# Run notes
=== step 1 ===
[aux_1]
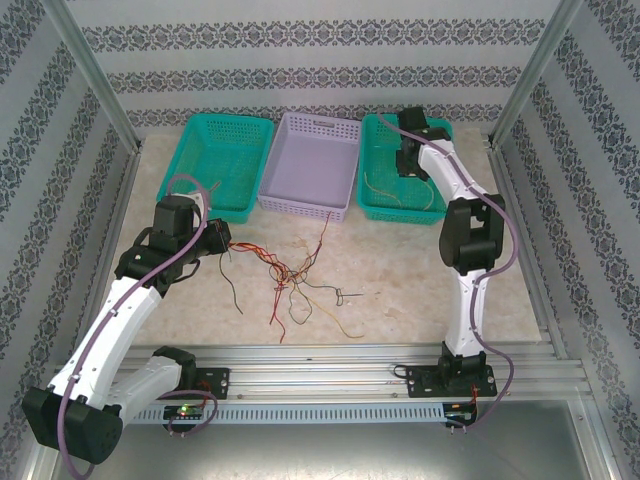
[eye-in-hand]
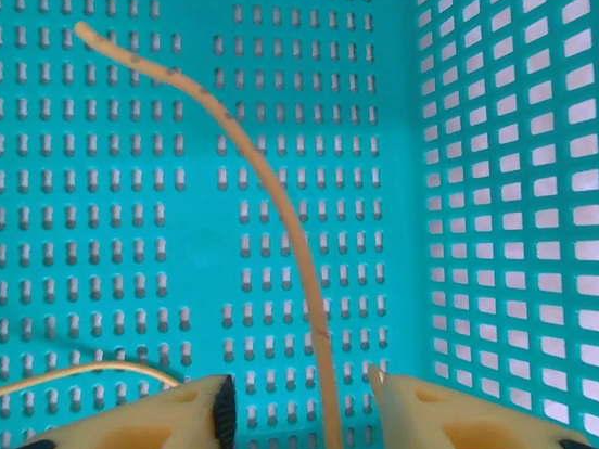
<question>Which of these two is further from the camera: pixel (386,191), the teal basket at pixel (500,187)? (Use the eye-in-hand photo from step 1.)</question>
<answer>pixel (386,191)</answer>
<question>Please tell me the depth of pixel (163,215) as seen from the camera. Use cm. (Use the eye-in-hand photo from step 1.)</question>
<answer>approx. 18.6 cm</answer>
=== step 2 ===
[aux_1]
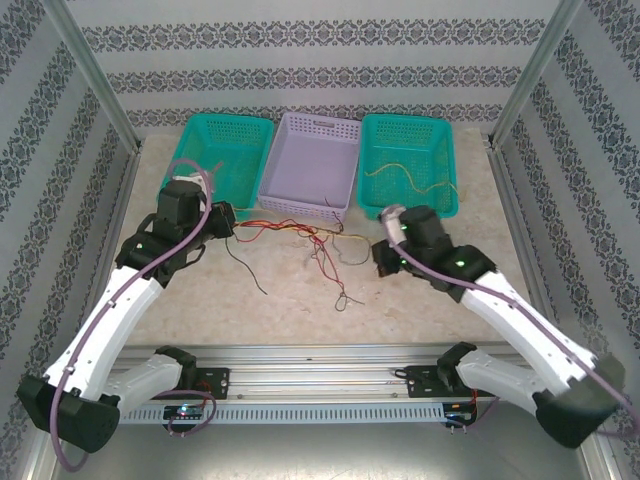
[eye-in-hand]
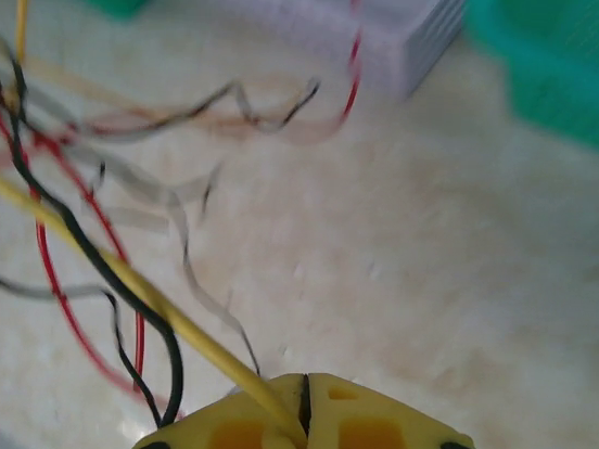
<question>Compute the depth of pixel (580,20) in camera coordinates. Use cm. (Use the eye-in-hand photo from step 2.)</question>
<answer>approx. 29.7 cm</answer>
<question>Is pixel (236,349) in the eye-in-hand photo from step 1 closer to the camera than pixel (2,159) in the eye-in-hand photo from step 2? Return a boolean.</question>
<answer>true</answer>
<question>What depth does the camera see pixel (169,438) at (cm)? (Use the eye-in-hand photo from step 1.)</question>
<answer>approx. 6.5 cm</answer>
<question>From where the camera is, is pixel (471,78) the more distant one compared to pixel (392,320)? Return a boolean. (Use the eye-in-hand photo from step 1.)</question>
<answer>false</answer>
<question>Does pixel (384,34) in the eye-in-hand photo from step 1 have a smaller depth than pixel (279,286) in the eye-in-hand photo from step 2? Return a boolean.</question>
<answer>true</answer>
